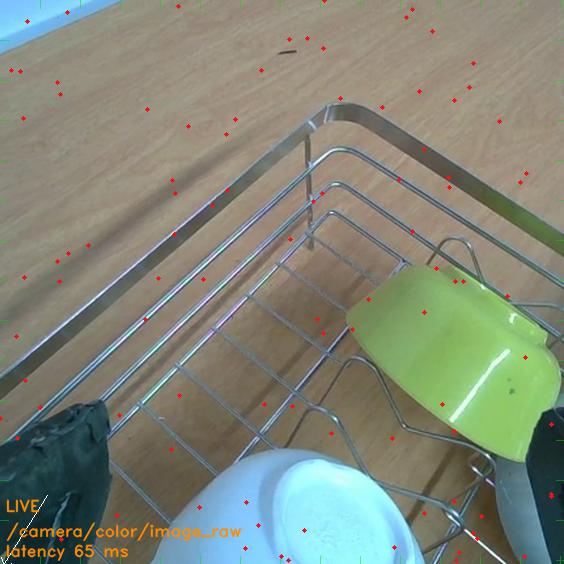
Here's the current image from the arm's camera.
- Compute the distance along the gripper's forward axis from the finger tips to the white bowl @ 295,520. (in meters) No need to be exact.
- 0.05 meters.
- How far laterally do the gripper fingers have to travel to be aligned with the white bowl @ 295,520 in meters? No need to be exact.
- 0.01 meters to the left.
